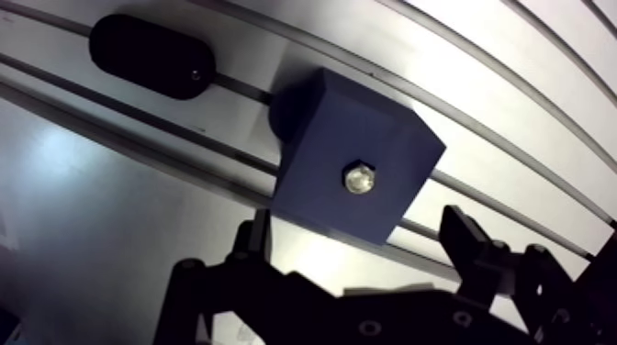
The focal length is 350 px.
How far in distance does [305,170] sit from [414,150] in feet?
0.199

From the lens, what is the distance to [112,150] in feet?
0.838

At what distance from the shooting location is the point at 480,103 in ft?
0.777

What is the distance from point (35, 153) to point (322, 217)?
26.6cm

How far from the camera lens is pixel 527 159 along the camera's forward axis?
0.260 meters

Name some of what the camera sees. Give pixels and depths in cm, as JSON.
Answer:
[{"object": "blue block", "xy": [321, 128], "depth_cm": 18.0}, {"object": "bolt", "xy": [358, 177], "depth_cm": 19.0}]

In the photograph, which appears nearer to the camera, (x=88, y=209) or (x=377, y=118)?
(x=377, y=118)

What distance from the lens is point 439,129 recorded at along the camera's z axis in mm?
249

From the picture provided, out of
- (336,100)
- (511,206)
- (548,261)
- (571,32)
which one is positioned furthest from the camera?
(511,206)

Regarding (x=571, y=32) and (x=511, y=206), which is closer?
(x=571, y=32)

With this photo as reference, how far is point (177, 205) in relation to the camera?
0.276m

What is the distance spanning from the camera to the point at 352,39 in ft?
0.733

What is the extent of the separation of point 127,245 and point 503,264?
0.305 m

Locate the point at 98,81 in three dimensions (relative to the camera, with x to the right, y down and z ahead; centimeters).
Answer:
(-15.6, -7.5, 24.1)

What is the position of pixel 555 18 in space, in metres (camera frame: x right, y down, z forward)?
(0.203, -0.123, 0.199)

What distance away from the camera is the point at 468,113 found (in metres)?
0.241

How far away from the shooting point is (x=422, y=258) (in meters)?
0.304

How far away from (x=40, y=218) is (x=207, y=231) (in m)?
0.191
